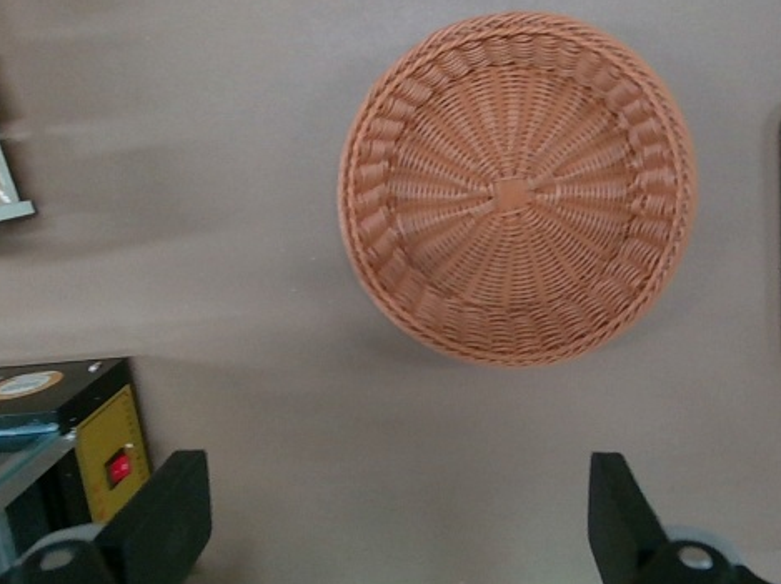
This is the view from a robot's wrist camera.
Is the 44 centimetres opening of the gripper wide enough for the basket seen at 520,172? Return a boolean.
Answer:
true
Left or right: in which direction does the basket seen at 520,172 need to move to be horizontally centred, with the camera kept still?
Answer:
left
